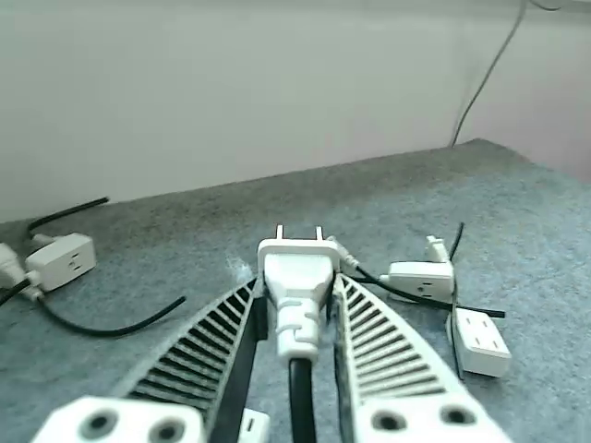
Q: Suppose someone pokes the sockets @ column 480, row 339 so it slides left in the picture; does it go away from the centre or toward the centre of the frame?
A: toward the centre
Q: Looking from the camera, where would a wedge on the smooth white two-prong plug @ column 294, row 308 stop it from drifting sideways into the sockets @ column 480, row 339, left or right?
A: right
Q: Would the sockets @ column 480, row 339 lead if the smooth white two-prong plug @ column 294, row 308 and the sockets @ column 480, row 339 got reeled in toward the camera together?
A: no
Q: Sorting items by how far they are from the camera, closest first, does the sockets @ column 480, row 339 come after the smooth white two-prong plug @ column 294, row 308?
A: yes
